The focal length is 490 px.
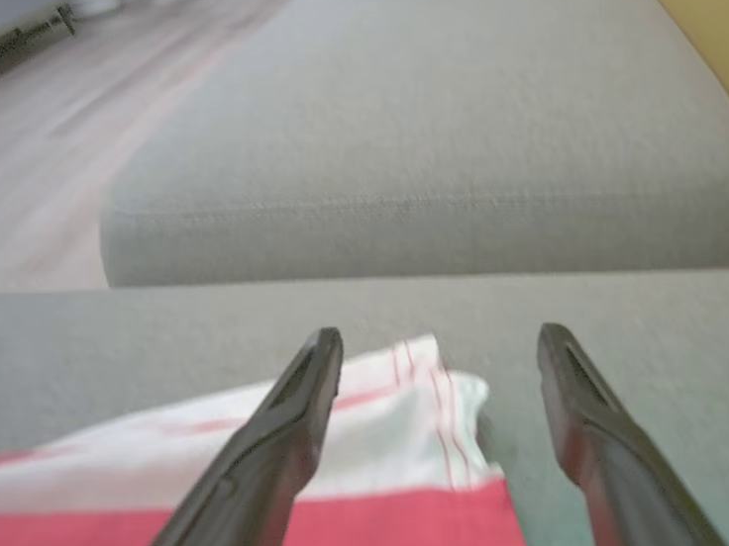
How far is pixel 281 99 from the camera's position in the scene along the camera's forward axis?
1.509 ft

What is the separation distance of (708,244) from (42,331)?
40.0 centimetres

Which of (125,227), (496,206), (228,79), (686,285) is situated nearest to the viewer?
(686,285)

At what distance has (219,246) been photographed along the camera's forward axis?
0.402 m

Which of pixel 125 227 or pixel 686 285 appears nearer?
pixel 686 285

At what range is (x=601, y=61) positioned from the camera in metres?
0.414

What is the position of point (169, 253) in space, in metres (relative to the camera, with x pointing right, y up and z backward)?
(-0.154, 0.015, -0.418)

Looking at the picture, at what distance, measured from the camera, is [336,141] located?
39.7 cm

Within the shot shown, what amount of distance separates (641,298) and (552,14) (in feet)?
1.399

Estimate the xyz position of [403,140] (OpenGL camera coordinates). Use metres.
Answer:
(0.030, 0.100, -0.378)

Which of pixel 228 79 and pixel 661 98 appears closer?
pixel 661 98

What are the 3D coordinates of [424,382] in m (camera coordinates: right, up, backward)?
(0.021, -0.039, -0.172)

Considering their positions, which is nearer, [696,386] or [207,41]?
[696,386]

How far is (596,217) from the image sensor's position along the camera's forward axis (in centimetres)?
31.7

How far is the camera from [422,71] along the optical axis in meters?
0.440

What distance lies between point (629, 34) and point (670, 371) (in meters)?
0.428

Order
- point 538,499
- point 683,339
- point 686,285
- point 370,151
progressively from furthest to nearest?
1. point 370,151
2. point 686,285
3. point 683,339
4. point 538,499

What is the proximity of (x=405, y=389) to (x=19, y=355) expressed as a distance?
0.189 meters

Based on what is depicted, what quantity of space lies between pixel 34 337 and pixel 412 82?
0.329 metres

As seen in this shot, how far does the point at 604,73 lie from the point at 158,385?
40.4 cm

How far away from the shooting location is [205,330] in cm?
23.2

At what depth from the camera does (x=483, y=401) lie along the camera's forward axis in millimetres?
166

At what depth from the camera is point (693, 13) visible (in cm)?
51.0
